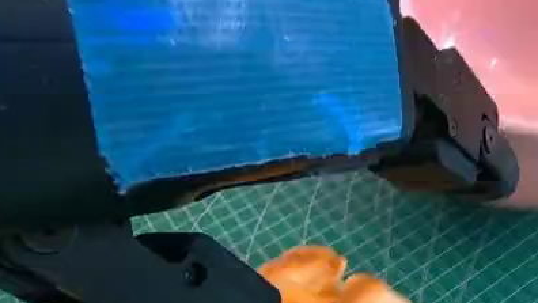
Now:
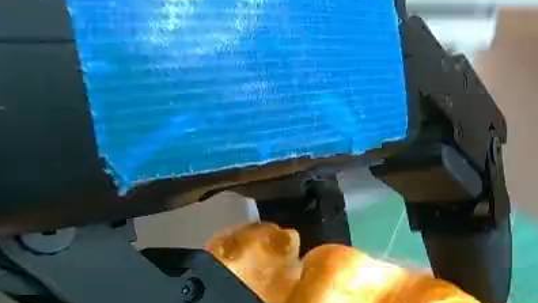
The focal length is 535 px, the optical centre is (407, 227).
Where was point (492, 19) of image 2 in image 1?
out of view
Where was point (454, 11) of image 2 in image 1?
out of view
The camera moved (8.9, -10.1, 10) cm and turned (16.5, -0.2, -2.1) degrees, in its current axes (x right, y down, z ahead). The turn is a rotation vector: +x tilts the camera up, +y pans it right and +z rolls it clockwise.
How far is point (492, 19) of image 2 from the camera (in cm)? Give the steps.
Same point in image 1: out of view, so can't triangulate
Depth by eye ≈ 97.7 cm
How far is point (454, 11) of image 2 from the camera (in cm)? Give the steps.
Same point in image 1: out of view, so can't triangulate
Depth by eye ≈ 94.3 cm
